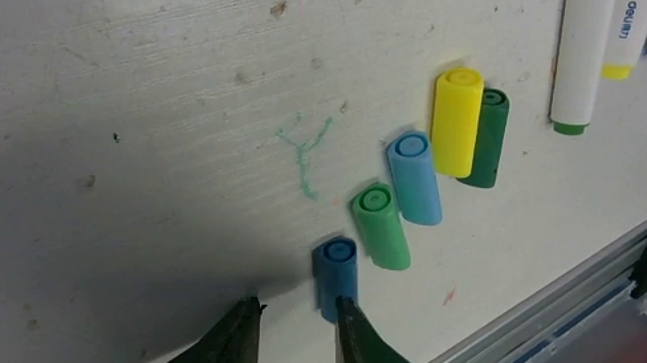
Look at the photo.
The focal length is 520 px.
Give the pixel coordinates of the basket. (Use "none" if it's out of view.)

none

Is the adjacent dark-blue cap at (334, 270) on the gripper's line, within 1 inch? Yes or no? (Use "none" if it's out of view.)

Yes.

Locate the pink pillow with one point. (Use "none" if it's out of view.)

none

